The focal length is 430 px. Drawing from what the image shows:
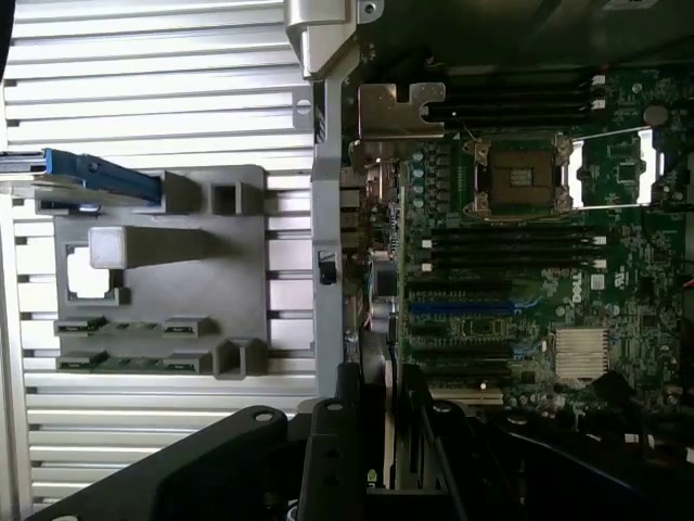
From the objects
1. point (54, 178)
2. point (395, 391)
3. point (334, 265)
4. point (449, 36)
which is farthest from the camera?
point (449, 36)

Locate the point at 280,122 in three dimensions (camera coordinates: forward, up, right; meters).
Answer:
(0.413, 0.139, -0.064)

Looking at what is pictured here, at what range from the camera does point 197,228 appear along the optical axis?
0.415m

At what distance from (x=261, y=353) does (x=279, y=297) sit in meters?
0.056

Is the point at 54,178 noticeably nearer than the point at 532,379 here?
Yes

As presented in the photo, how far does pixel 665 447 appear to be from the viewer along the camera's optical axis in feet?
1.224

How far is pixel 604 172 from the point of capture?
370 mm

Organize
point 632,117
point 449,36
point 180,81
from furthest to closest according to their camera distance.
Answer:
point 180,81
point 632,117
point 449,36

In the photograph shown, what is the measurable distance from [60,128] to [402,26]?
1.190ft

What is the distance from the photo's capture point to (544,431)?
10.1 centimetres

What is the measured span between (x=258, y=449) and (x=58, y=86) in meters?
0.489

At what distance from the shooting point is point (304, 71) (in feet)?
0.816

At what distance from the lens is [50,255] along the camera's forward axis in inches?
17.30

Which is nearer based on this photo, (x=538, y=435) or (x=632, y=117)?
(x=538, y=435)

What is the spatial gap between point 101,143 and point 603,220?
48.6 cm

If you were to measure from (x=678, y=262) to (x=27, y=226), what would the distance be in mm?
629

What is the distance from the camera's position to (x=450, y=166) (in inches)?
15.00

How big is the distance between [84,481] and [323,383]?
0.373 meters

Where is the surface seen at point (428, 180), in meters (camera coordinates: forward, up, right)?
(0.383, 0.076, 0.074)

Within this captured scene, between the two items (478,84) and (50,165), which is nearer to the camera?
(50,165)

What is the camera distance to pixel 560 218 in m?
0.374

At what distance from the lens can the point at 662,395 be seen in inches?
14.82

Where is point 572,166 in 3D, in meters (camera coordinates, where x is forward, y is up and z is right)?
(0.363, 0.085, 0.194)
